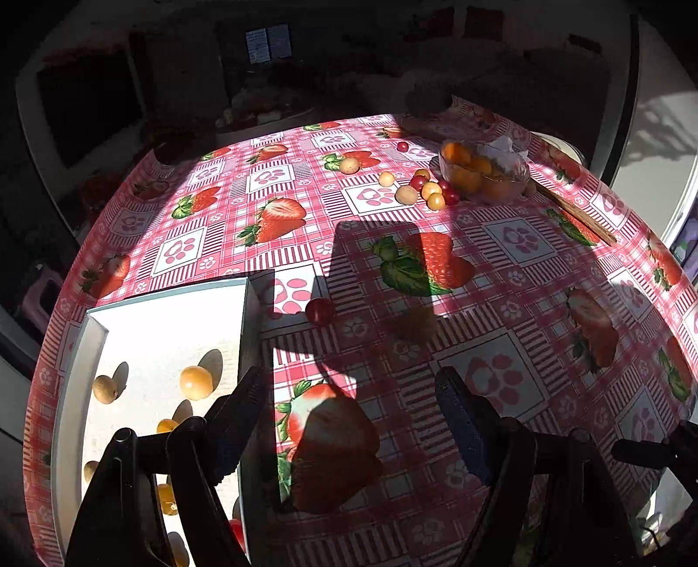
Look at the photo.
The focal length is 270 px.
Operator: what is distance of the point at (200, 204) to the camera
Robot: 34.1cm
Operator: Which is the far one, the point at (456, 206) or the point at (242, 408)?
Robot: the point at (456, 206)
Operator: camera to the point at (211, 179) distance pls
Robot: 39.3cm
Operator: how far away is the point at (200, 204) from the point at (456, 206)
Robot: 35.6cm
Operator: hey which is further back, the point at (521, 275) or the point at (532, 370)
Robot: the point at (521, 275)
Operator: What's the range from the camera to the point at (267, 79)?
Robot: 152.5cm
Operator: What is the distance between the point at (267, 79) and the point at (211, 179), measured point to point?
Robot: 193.4cm
